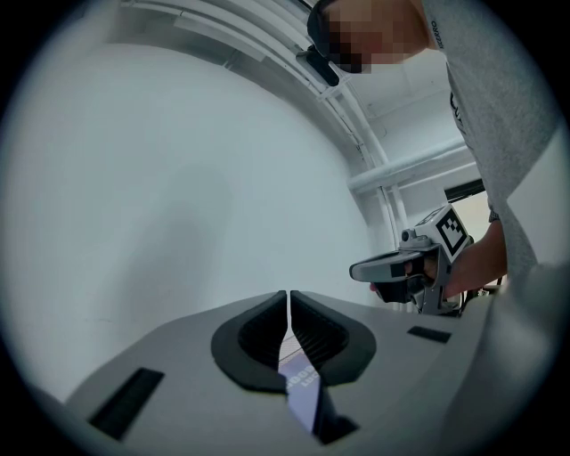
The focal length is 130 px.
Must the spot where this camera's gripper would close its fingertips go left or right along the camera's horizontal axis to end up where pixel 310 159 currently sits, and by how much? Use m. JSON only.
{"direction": "right", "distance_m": 0.179}

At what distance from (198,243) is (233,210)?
16.7 cm

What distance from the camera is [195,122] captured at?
0.421 m

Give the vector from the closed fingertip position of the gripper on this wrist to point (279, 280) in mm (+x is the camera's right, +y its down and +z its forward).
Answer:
(-34, 169, 400)

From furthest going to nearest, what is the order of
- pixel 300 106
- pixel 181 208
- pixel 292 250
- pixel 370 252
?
pixel 370 252 > pixel 300 106 > pixel 292 250 > pixel 181 208

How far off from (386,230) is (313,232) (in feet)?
4.336

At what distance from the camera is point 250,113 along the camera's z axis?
0.667 meters

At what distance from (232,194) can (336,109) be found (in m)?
1.408

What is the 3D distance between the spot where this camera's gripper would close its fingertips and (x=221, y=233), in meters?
0.366

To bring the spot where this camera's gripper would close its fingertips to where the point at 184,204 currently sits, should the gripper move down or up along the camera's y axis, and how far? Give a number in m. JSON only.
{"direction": "up", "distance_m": 0.116}

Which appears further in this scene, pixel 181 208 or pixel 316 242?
pixel 316 242

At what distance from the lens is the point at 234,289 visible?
38.6 centimetres

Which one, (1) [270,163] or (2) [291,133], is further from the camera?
(2) [291,133]

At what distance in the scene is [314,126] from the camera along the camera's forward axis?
1243 mm

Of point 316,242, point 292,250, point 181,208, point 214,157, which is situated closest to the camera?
point 181,208

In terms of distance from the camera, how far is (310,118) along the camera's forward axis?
1.237m

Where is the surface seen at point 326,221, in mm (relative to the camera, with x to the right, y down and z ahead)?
(270, -25, 872)

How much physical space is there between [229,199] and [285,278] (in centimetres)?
38.1

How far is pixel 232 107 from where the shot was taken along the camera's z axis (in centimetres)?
58.3

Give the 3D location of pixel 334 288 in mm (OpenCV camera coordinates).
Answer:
(300, 390, 759)

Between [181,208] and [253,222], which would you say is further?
[253,222]

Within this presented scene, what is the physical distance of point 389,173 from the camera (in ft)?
3.739

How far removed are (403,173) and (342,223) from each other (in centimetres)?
91.3

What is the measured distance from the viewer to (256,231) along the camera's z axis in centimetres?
50.3

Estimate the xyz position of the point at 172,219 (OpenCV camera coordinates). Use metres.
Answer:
(-0.319, -0.016, 0.314)

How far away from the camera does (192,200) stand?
367 mm

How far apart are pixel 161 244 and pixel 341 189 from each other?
1335 millimetres
